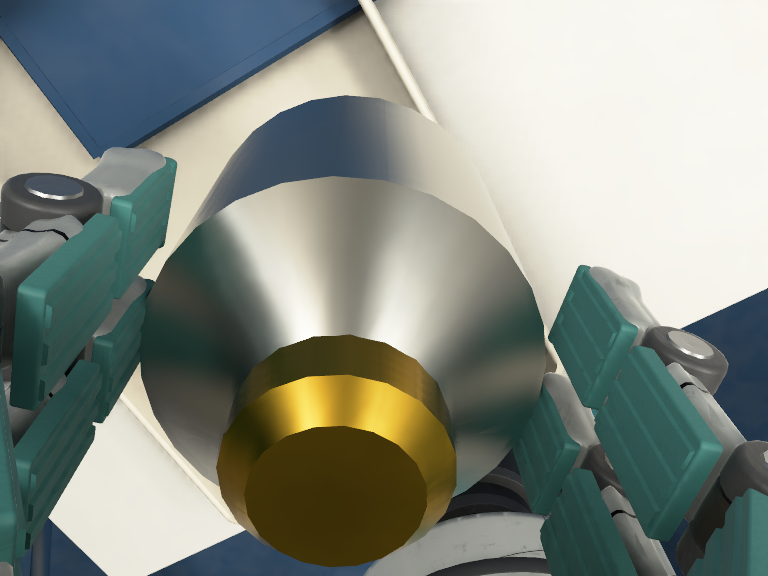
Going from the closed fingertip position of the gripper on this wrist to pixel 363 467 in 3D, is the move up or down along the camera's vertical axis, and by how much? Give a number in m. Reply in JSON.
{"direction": "down", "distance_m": 0.019}

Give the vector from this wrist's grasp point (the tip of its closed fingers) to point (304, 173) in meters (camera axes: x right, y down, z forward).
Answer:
(-0.010, -0.033, -0.006)

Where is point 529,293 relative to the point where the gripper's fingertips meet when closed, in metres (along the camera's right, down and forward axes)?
(0.036, -0.010, 0.000)

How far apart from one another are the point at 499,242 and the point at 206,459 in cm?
7.7

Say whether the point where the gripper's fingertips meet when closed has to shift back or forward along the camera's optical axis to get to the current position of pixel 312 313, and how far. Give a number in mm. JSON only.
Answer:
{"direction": "back", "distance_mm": 18}

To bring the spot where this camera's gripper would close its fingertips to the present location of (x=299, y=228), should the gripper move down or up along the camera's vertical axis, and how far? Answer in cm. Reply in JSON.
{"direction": "up", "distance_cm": 2.2}

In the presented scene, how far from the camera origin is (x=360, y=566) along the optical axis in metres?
1.474

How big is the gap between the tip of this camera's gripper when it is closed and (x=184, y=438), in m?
0.044

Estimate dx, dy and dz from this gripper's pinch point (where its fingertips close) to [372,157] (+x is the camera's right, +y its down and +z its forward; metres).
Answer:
(0.003, -0.038, 0.004)

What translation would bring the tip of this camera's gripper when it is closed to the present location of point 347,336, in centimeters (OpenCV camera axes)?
(-0.1, -0.2, -2.0)

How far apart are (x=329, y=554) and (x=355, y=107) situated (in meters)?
0.117

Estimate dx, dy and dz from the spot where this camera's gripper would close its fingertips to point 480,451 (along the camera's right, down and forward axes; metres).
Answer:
(0.026, 0.024, 0.005)

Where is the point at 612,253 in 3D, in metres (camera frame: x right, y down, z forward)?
(0.116, -0.018, 0.370)

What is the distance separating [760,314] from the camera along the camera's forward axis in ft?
4.068

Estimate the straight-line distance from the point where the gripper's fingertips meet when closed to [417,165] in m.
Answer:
0.040

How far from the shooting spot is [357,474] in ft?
0.393

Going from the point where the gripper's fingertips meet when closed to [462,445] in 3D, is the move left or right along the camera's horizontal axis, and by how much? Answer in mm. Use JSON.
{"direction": "right", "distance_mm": 22}

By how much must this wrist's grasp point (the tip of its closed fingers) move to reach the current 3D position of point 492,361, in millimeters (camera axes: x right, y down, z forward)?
(27, 4, -5)

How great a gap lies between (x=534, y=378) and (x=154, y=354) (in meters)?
0.081

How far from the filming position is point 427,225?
0.139 metres
